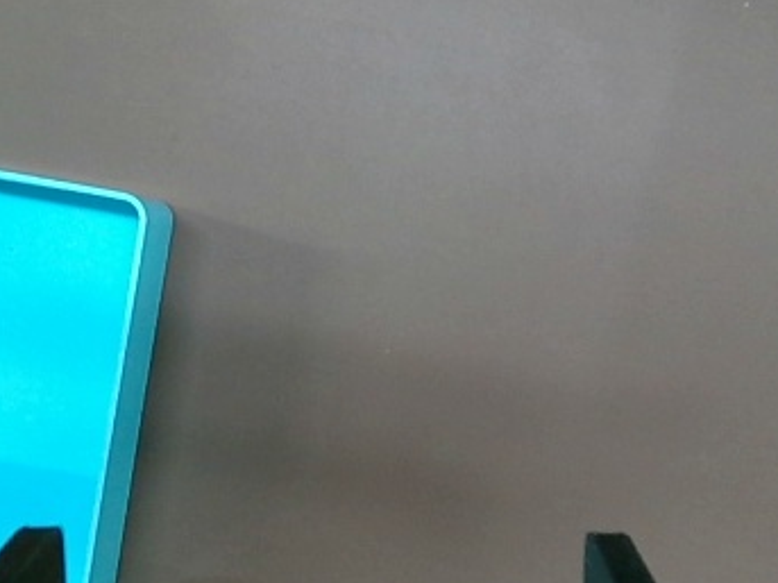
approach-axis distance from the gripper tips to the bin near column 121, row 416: 36.8 cm
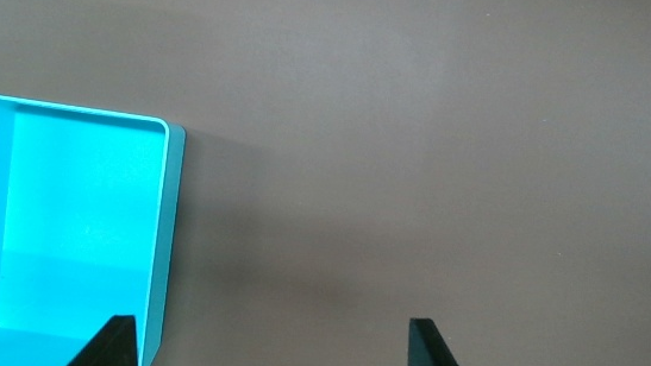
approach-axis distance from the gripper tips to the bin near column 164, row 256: 39.9 cm
